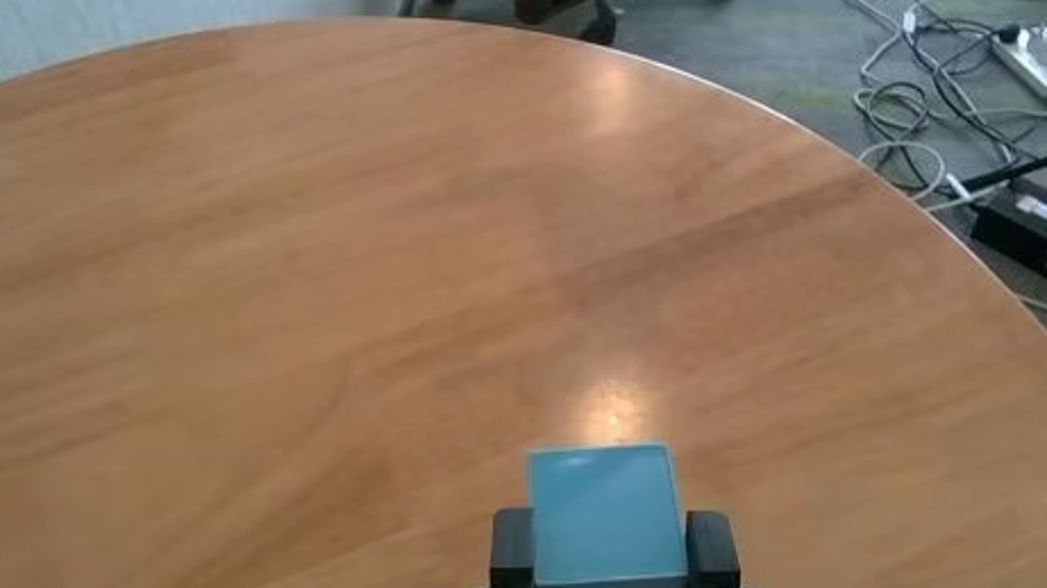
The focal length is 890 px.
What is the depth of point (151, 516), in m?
0.284
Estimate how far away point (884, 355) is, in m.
0.322
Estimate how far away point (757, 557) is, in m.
0.273
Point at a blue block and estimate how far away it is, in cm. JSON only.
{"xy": [607, 516], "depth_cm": 17.7}
